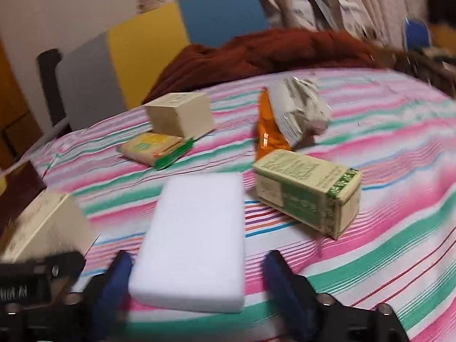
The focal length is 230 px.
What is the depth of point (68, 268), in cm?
14.0
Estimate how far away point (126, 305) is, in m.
0.122
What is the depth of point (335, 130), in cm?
21.1
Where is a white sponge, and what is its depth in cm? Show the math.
Pixel: (198, 239)
Edges: (142, 242), (245, 243)
Span in the image = √((245 - 142)² + (243 - 242)²) = 103 px
Physical span ≈ 5.9 cm
Distance from the camera = focal length · physical span / span in the image = 230 · 5.9 / 103 = 13.2 cm
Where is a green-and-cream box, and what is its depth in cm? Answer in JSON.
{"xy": [309, 195], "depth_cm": 11.7}
